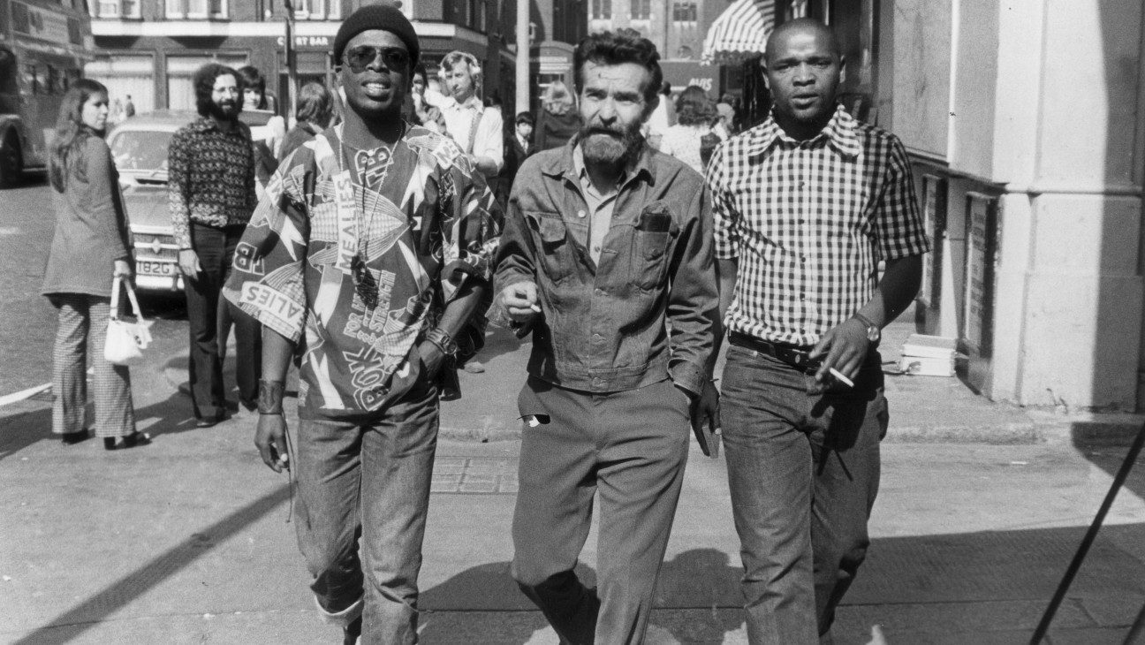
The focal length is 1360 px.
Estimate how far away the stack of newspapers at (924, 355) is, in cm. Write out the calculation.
Endpoints: (901, 354), (956, 354)
Actual size ≈ 35.3 cm
Apparent size = 956 − 901 = 55 px
Distance = focal length × actual size ÷ apparent size = 1360 × 35.3 ÷ 55 = 872.9 cm
